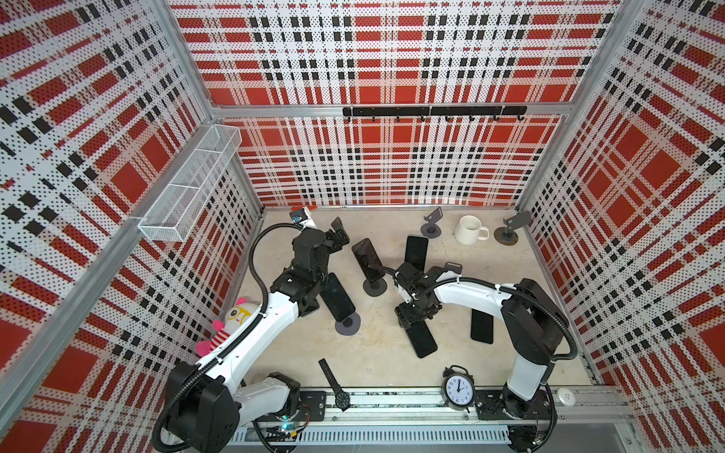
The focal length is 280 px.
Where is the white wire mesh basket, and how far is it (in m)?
(171, 217), 0.694 m
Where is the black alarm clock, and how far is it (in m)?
(457, 387), 0.753 m
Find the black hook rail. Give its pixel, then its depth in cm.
(495, 111), 89.7 cm
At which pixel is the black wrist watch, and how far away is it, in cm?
(342, 399), 75.6 cm
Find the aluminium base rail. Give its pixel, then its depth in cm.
(321, 416), 73.1 cm
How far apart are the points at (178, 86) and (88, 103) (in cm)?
29.5
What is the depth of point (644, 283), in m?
0.70
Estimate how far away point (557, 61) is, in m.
0.82
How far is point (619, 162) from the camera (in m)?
0.76
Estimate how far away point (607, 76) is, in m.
0.81
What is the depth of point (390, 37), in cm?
76.5
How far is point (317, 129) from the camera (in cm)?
98.9
